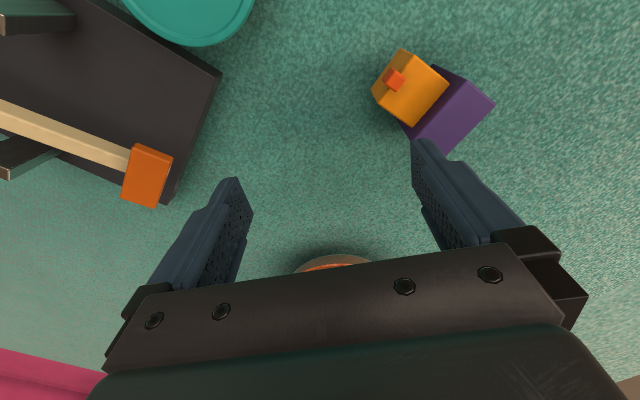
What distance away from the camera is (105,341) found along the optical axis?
0.585 metres

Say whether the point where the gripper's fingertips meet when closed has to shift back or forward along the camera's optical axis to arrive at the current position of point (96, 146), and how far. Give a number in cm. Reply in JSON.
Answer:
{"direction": "forward", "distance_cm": 7.2}

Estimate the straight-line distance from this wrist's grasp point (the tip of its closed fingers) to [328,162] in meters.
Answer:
0.180

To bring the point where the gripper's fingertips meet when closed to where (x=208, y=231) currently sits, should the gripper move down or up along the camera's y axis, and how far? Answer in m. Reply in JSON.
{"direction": "down", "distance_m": 0.024}

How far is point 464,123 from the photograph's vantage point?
21.8cm

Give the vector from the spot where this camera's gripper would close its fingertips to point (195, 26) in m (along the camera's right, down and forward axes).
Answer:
(-0.095, -0.118, 0.047)

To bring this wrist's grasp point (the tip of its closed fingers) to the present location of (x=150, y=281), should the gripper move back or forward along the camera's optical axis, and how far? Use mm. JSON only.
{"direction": "back", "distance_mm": 60}

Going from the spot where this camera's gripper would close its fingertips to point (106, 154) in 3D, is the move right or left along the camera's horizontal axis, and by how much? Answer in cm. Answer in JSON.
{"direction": "left", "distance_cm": 18.3}

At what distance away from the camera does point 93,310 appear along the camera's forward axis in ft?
1.701

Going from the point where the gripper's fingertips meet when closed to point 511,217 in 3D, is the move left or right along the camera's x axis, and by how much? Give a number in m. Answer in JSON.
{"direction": "right", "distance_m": 0.055}

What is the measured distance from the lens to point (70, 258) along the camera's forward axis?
1.430 feet

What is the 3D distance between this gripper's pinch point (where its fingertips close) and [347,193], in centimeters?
20.4

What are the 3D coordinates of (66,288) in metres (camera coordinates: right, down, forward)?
(-0.452, 0.158, 0.481)

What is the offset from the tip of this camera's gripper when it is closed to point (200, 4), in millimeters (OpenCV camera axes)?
(-88, -128, 39)

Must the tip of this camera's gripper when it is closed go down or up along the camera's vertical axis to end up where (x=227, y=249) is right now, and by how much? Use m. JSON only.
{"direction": "down", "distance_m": 0.034}

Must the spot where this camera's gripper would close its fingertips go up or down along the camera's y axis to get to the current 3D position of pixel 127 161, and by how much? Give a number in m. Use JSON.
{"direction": "up", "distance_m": 0.022}

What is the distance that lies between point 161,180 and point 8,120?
0.110 m

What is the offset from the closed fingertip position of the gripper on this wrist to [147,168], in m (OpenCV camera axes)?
(-0.149, -0.016, 0.076)

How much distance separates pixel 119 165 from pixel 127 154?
0.038 feet
